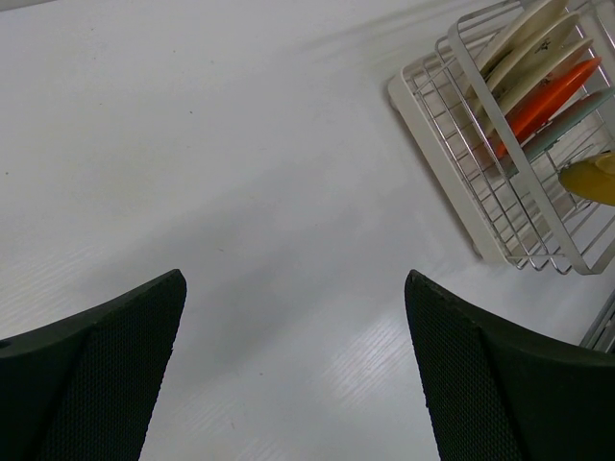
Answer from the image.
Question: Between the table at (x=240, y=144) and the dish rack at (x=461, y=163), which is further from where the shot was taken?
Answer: The dish rack is the more distant one.

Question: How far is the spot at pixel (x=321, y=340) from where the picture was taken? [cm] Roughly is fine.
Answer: Roughly 40 centimetres.

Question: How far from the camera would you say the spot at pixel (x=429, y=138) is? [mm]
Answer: It's roughly 471 millimetres from the lens.

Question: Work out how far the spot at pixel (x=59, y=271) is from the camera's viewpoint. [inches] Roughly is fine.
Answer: Roughly 12 inches from the viewpoint.

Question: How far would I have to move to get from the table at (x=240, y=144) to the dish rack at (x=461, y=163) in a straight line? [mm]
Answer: I get 296 millimetres.

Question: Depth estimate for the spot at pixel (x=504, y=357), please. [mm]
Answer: About 72 millimetres.

